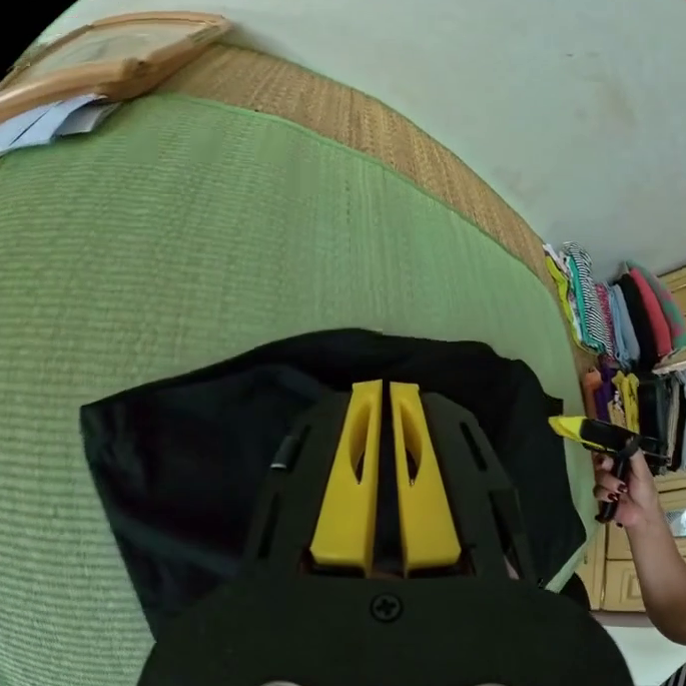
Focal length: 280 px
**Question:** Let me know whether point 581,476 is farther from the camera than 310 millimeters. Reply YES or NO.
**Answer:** YES.

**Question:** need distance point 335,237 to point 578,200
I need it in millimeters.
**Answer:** 1100 millimeters.

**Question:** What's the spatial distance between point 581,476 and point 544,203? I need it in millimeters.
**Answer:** 979 millimeters.

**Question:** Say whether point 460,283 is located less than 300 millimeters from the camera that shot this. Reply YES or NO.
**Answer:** NO.

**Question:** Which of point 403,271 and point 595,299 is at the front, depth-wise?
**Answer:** Point 403,271.

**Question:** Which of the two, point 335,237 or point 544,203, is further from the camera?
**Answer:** Point 544,203.

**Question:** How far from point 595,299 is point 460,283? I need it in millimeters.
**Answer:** 809 millimeters.

